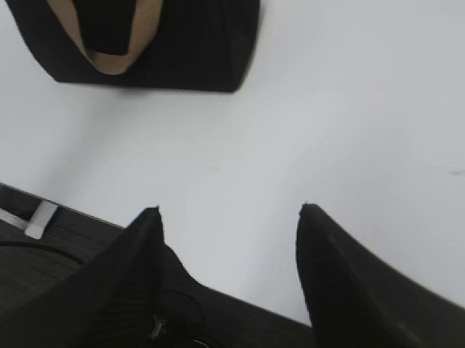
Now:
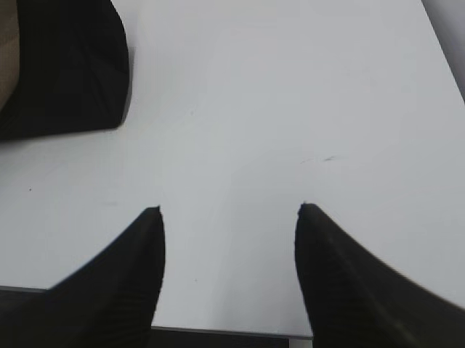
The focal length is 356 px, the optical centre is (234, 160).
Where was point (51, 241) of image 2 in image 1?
[161, 190]
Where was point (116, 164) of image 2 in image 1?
[227, 131]
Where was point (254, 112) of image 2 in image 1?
[380, 102]
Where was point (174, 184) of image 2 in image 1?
[278, 163]
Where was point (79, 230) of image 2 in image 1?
[185, 187]
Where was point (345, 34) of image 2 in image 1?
out of view
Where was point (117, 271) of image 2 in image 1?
on the gripper
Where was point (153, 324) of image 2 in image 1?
[237, 293]
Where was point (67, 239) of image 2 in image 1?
[174, 193]
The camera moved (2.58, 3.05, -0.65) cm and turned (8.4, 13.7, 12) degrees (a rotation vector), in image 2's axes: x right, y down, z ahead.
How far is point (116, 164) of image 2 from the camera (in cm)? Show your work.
Same point in image 1: (227, 131)
Lens distortion: small
Without the rotation = (227, 131) rotated by (-8.4, -13.7, -12) degrees = (140, 194)
Disparity in y = 194 - 164 = 30 px
Pixels from centre = 194 - 160 = 34 px
Depth = (focal length * move down - pixels from centre * move ahead) / disparity = (356 * 3.05 - 34 * (-0.65)) / 30 = (1085.8 - (-22.1)) / 30 = 1107.9 / 30 = 36.9 cm
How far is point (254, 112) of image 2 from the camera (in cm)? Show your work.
Same point in image 1: (380, 102)
Lens distortion: small
Without the rotation = (380, 102) rotated by (-8.4, -13.7, -12) degrees = (278, 138)
Disparity in y = 138 - 112 = 26 px
Pixels from centre = 138 - 160 = -22 px
Depth = (focal length * move down - pixels from centre * move ahead) / disparity = (356 * 3.05 - (-22) * (-0.65)) / 26 = (1085.8 - 14.3) / 26 = 1071.5 / 26 = 41.2 cm
